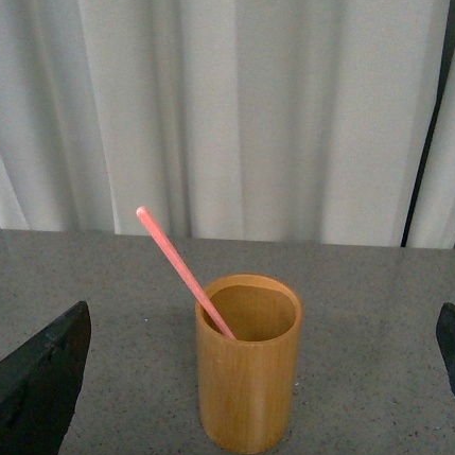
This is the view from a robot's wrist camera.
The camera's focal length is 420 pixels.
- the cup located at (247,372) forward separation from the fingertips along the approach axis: 5.2 inches
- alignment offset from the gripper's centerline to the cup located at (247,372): right: 0.4 inches / down: 6.9 inches
